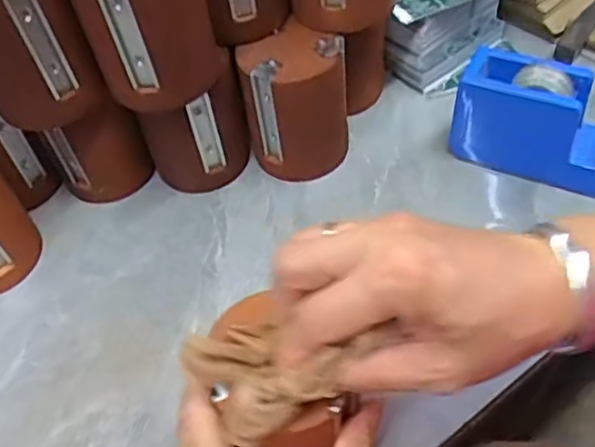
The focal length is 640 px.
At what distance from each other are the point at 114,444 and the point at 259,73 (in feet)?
0.876

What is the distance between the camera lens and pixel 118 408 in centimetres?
41.3

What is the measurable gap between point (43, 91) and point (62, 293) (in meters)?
0.149

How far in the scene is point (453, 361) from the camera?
0.869 ft

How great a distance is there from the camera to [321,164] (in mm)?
528

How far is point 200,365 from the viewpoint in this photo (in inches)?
11.70

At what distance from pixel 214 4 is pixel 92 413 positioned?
28.8 cm

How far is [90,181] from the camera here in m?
0.506

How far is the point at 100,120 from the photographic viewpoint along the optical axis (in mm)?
462

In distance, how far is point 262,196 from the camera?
516 mm

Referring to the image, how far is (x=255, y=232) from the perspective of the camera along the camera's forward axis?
49.3 cm

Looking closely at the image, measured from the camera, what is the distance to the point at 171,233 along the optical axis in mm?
505

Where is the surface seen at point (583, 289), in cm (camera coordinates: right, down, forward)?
(12.2, 2.8, 27.3)

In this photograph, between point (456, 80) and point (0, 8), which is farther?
point (456, 80)

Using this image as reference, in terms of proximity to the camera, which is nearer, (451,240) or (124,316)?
(451,240)

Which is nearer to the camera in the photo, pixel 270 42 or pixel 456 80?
pixel 270 42

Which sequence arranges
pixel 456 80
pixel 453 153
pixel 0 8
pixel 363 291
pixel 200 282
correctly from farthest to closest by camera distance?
pixel 456 80, pixel 453 153, pixel 200 282, pixel 0 8, pixel 363 291

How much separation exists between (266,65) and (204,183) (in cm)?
11.2

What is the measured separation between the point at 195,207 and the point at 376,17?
20.0 centimetres

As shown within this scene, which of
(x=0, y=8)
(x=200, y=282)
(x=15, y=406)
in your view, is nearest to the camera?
(x=0, y=8)

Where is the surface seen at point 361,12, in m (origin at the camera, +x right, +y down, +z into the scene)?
(0.045, -0.150, 0.466)

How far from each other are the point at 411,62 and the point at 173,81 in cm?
23.2

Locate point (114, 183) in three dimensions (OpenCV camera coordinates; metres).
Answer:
(-0.147, -0.031, 0.514)
